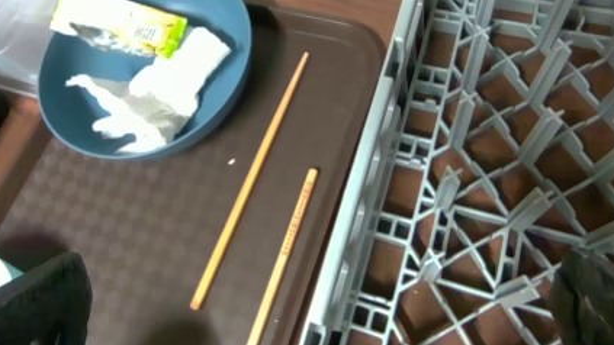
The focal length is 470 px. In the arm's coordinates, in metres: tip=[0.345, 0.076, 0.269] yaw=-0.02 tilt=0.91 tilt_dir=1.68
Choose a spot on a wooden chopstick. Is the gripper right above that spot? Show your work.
Wooden chopstick: pixel (209, 273)
Spot straight below the gripper: (376, 339)
Error right in the picture ≈ -0.128 m
Error up in the picture ≈ 0.047 m
Picture right, in the arm's axes = (cos(yaw), sin(yaw)) = (cos(-0.02), sin(-0.02)) = (1.000, -0.020)
Picture up, in the arm's axes = (-sin(yaw), cos(yaw)) = (0.020, 1.000)
Move = error right × picture right + error up × picture up = -0.128 × (1.000, -0.020) + 0.047 × (0.020, 1.000) = (-0.127, 0.050) m
Goal = tip + move = (0.345, 0.076) + (-0.127, 0.050) = (0.218, 0.126) m
Distance to move = √((-0.127)² + 0.050²) = 0.136 m
Lined up (within 0.02 m)? 0.136 ≥ 0.02, so no
